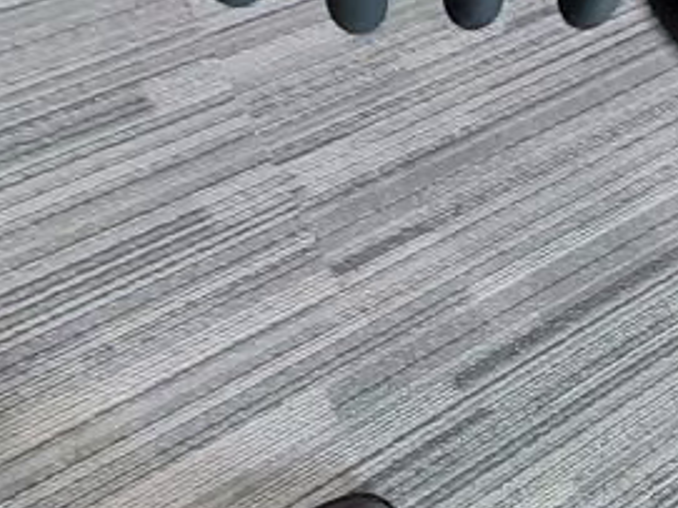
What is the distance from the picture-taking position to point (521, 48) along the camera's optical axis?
74.6cm

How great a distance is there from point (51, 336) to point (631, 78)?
1.890ft

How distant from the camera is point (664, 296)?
69.8 cm

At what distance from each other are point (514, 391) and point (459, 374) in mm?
51

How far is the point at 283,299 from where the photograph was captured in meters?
0.649

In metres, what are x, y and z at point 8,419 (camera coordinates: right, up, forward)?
(-0.238, -0.121, 0.605)

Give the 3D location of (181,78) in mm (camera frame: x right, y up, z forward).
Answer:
(-131, 148, 687)

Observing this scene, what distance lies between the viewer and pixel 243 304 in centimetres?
64.3

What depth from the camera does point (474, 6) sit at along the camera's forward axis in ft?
0.599

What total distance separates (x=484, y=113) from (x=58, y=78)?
36.4 centimetres

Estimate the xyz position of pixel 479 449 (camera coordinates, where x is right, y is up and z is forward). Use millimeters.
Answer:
(117, -163, 640)

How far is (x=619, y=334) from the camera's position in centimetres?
68.2

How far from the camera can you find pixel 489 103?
0.724 m

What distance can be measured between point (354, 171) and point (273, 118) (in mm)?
82

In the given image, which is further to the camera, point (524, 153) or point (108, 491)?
point (524, 153)

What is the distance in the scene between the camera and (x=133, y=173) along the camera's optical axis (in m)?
0.660

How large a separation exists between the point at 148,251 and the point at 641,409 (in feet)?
1.446

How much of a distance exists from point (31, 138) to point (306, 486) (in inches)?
13.81

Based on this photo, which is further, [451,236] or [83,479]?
[451,236]

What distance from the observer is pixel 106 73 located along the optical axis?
68.0 cm
